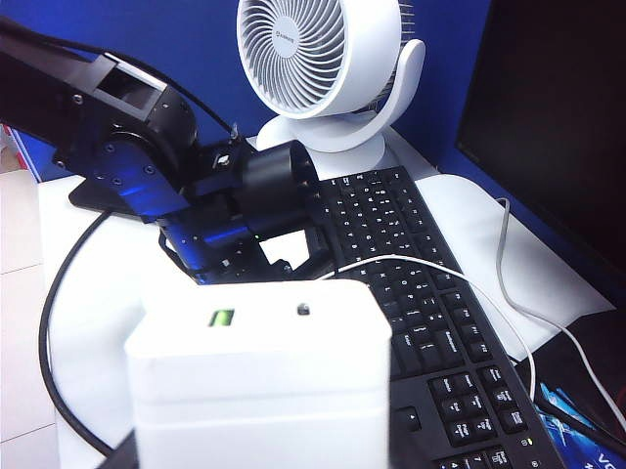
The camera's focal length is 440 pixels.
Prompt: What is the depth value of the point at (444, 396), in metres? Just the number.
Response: 0.390

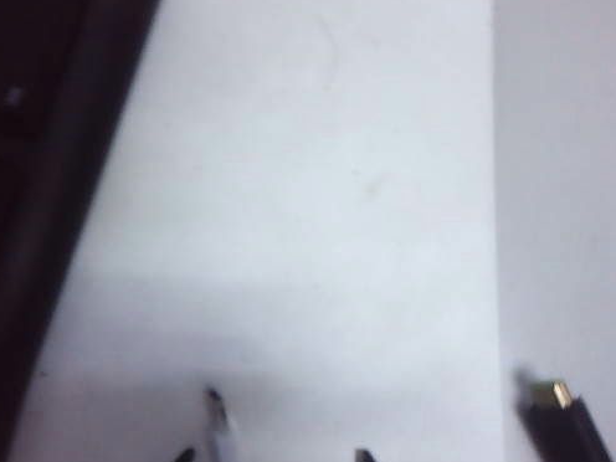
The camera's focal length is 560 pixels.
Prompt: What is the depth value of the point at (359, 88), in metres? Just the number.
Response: 0.153

